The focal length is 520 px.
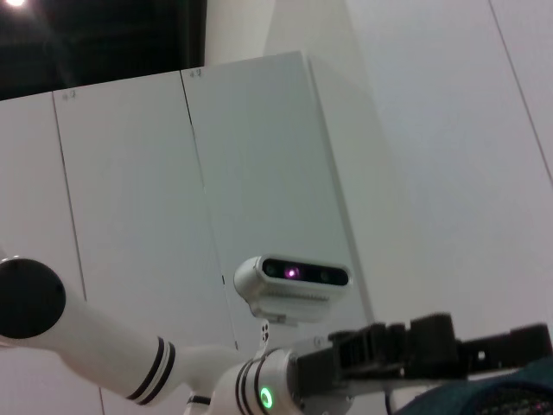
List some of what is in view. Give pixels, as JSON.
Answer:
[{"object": "green light", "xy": [265, 397]}]

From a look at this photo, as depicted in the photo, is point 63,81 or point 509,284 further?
point 63,81

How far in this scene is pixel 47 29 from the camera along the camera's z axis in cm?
387.6

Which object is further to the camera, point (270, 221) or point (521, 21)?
point (270, 221)

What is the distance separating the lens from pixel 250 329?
1.265 metres

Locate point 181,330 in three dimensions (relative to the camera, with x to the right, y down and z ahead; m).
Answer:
(-0.242, 0.290, 1.252)

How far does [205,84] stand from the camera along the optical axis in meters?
1.446

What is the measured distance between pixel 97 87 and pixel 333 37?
2.099 ft

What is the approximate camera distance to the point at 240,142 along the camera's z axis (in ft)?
4.606

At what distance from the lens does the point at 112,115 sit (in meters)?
1.382

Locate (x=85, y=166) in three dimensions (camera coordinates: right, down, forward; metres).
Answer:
(-0.497, -0.108, 1.332)

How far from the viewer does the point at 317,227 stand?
1.354 metres

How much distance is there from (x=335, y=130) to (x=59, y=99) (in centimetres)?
72.6

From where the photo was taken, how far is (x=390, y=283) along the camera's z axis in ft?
3.859

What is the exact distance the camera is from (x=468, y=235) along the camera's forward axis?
83.3 centimetres

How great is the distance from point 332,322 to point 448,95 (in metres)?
0.672

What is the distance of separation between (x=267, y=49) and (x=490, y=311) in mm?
1333

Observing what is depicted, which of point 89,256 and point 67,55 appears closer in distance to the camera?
point 89,256
